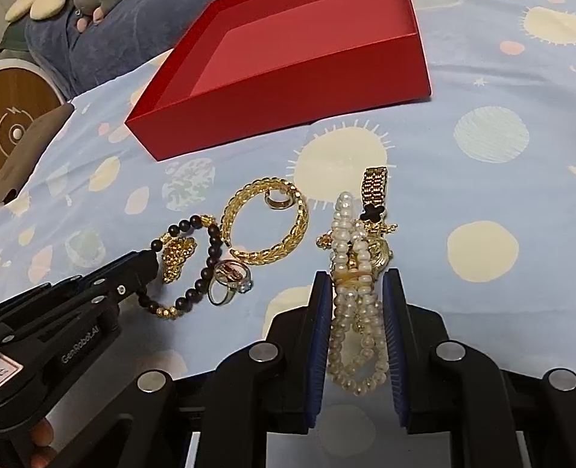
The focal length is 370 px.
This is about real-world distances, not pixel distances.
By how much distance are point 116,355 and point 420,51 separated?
0.270 metres

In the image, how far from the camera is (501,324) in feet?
0.451

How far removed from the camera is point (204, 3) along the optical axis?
794 millimetres

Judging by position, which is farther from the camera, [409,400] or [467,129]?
[467,129]

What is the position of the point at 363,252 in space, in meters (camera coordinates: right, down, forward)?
(0.025, 0.006, 0.125)

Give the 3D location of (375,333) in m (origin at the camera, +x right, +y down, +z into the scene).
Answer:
(0.027, 0.033, 0.116)

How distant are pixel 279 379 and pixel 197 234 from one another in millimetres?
178

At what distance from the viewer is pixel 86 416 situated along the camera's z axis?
20.0 cm

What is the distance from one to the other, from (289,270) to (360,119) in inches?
4.50

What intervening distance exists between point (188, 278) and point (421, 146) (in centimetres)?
16.4

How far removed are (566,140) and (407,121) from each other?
0.336 feet

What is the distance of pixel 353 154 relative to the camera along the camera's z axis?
0.738 feet

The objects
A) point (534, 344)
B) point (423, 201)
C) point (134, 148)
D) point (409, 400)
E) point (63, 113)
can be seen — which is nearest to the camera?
point (409, 400)

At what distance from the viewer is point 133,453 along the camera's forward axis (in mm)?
56

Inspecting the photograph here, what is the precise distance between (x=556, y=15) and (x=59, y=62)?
1411 millimetres

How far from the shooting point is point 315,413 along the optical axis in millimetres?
73

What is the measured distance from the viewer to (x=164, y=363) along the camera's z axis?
0.654 ft

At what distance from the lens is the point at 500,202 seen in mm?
167

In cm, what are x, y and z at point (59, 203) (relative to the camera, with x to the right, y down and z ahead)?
(-26.1, -2.4, 36.3)

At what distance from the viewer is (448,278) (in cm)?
16.0

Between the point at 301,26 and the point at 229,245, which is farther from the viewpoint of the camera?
the point at 301,26

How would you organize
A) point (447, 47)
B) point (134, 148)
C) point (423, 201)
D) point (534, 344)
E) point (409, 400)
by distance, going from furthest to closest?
point (134, 148) > point (447, 47) > point (423, 201) > point (534, 344) > point (409, 400)

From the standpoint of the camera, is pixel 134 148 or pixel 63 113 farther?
pixel 63 113
